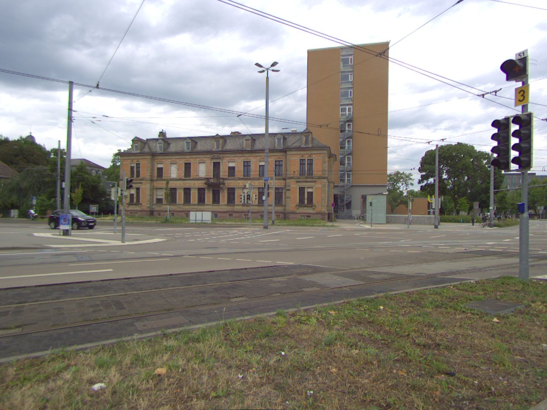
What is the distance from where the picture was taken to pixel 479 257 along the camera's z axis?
12016mm

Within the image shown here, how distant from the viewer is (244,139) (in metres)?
54.4

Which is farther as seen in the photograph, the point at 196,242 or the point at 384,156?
the point at 384,156

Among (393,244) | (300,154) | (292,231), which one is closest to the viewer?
(393,244)

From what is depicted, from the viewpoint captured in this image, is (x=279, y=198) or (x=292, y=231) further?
(x=279, y=198)

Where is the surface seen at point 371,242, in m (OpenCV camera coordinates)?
(4.92, 1.82, 17.23)

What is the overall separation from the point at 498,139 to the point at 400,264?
159 inches

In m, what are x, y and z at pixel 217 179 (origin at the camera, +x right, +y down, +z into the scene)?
(-8.99, -4.02, 53.80)

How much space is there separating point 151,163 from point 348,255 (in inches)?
2047

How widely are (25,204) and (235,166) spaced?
36268 mm

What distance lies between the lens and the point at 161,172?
186 ft

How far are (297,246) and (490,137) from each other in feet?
27.2

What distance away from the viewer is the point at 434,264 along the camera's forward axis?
10.1 meters

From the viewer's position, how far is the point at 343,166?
2978 inches

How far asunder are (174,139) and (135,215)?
15.2 m

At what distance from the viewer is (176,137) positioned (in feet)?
194

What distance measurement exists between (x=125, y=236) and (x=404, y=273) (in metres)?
15.2

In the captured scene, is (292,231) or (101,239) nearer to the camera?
(101,239)

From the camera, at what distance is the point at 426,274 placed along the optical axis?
332 inches

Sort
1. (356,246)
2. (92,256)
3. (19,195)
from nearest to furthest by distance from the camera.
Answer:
1. (92,256)
2. (356,246)
3. (19,195)

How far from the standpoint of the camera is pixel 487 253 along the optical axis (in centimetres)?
1348

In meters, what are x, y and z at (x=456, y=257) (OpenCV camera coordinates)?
(6.21, 1.72, 11.79)

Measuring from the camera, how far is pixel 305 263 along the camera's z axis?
961cm
